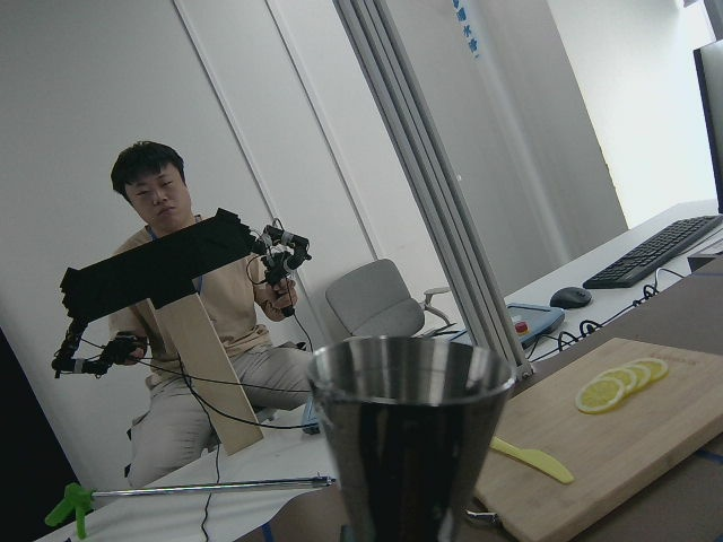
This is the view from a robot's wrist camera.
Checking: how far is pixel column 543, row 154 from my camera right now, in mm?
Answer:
2702
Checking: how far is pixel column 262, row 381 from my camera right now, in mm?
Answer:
1598
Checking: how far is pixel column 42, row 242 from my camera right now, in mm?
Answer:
2276
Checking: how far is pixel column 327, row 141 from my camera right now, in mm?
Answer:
2729
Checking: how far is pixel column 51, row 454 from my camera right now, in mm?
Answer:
2193
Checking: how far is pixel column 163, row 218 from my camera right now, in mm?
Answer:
1792
